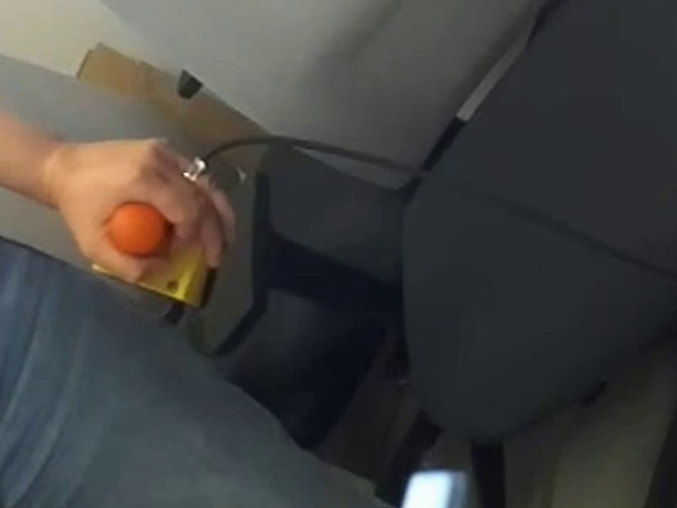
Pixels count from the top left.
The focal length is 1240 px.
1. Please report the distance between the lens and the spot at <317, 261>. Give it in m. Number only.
1.54
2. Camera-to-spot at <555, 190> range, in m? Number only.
1.32
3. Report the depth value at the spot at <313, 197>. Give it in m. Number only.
1.57
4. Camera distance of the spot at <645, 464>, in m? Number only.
1.85
